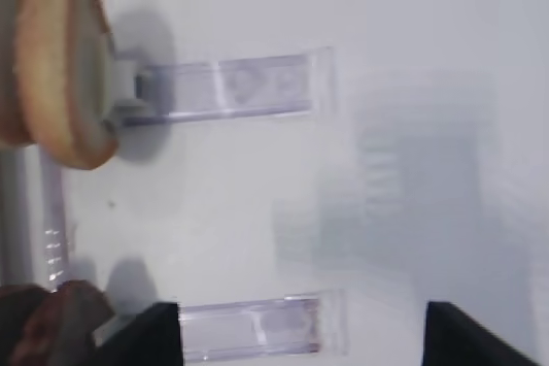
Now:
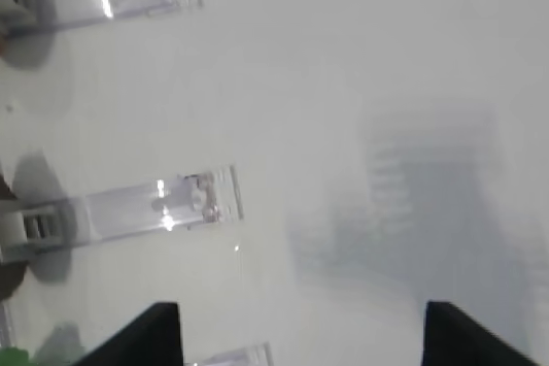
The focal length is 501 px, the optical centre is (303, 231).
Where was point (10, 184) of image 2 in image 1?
[107, 291]
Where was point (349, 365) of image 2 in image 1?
out of view
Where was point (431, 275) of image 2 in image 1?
out of view
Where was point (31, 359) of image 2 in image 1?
out of view
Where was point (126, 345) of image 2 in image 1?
on the gripper
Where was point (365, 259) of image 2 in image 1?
out of view
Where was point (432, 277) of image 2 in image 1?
out of view
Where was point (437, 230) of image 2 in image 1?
out of view
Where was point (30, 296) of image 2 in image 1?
out of view
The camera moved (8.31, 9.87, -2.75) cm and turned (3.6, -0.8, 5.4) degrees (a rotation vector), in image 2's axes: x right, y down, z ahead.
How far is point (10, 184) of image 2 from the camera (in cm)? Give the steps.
Match in image 1: (107, 291)
Lens distortion: small
Corrected for the turn = (107, 291) rotated by (-3.6, 0.8, -5.4) degrees = (121, 341)
Shift in y = 341 − 184 = 157 px
Pixels from centre = 341 − 231 = 110 px
Depth = (focal length × move down − pixels from centre × move ahead) / shift = (501 × 9.87 − 110 × (-2.75)) / 157 = (4944.87 − (-302.5)) / 157 = 5247.37 / 157 = 33.4 cm
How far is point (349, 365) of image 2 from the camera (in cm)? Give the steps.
Match in image 1: out of view, so can't triangulate
Depth by eye ≈ 33.9 cm
